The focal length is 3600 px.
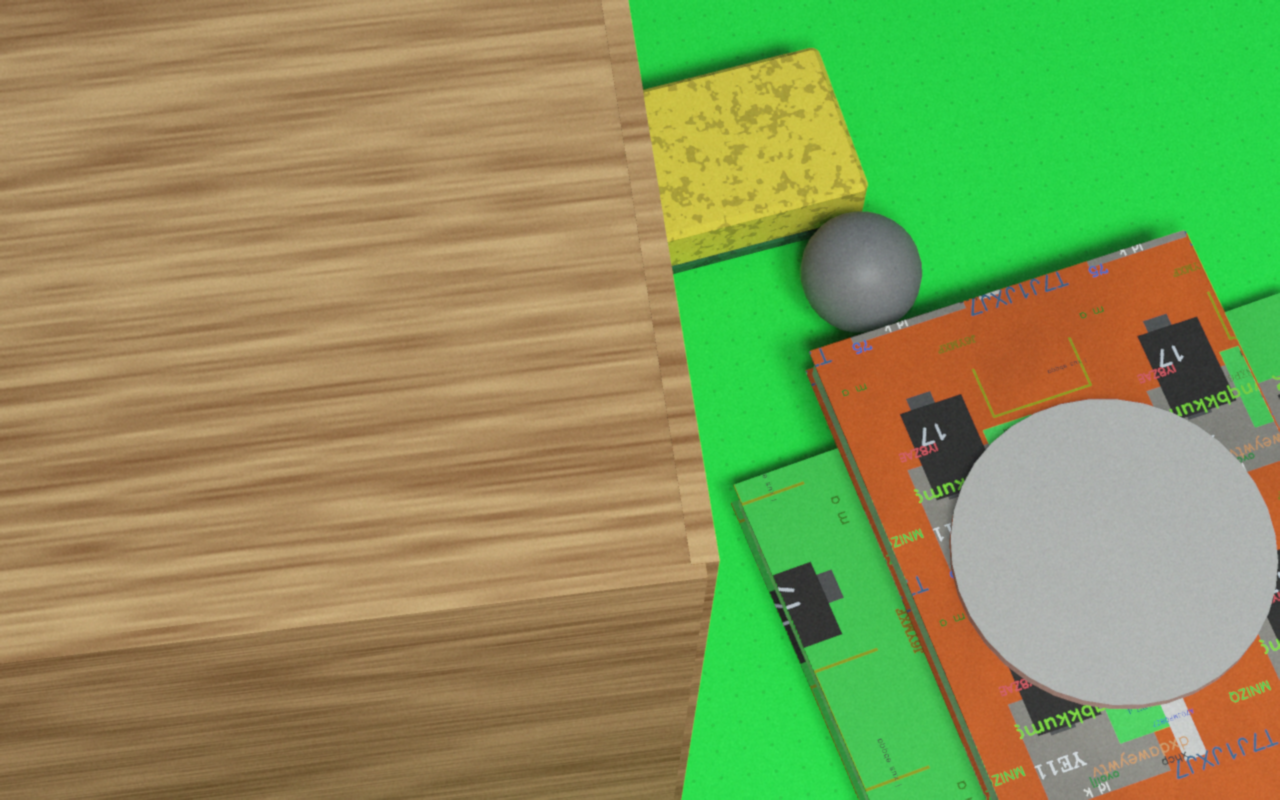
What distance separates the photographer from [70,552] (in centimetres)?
82.6

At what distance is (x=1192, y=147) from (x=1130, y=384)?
11.2cm

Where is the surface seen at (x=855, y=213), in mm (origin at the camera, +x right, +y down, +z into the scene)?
(70, -61, 1173)

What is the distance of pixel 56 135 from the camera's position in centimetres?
86.9

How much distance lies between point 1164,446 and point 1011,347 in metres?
0.06

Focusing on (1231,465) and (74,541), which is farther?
(1231,465)

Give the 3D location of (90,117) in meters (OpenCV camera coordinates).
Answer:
(-0.133, -0.068, 0.872)

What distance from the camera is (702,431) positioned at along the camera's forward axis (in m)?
1.18

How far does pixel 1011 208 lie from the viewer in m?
1.21

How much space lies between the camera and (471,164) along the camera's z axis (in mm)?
870

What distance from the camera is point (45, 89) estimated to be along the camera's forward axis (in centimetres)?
87.4

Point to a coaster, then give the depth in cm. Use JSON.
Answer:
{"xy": [1113, 554], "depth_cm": 112.5}

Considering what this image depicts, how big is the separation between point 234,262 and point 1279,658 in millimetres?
409

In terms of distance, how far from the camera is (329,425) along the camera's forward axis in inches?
33.13

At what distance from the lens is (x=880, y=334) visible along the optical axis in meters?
1.16

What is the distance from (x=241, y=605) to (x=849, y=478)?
14.46 inches

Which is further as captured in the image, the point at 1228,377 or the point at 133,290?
the point at 1228,377

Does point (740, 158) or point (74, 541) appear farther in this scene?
point (740, 158)
